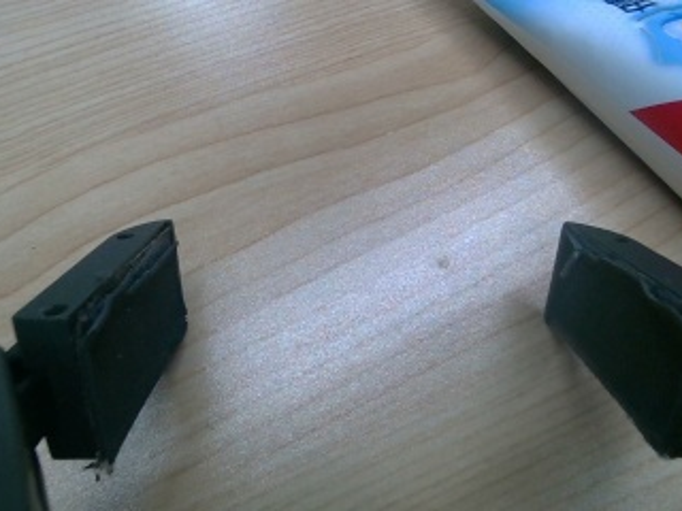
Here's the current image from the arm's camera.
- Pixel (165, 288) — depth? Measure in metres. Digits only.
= 0.09
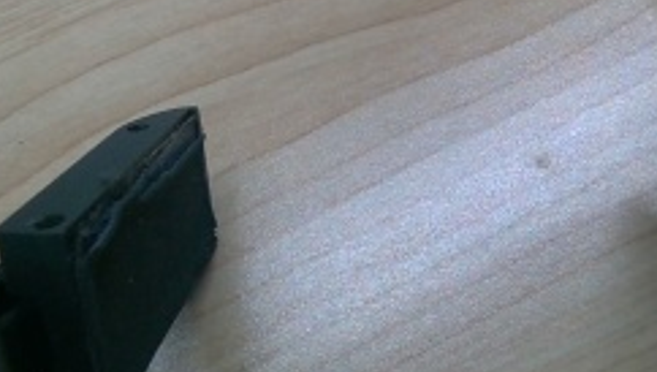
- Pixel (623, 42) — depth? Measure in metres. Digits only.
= 0.11
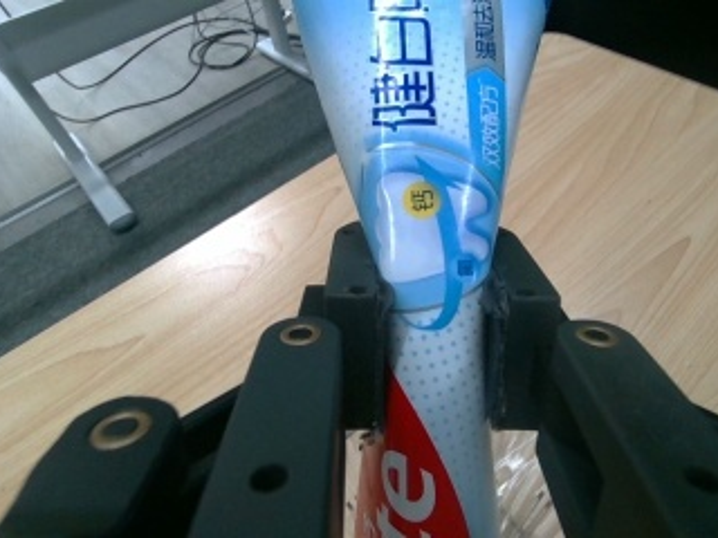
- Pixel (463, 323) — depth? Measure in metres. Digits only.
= 0.08
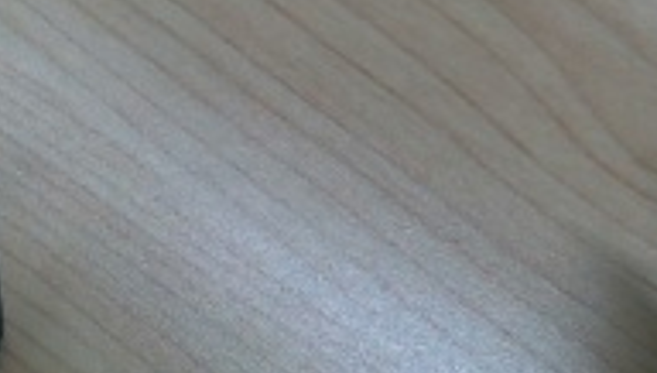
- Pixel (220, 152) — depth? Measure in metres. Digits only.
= 0.11
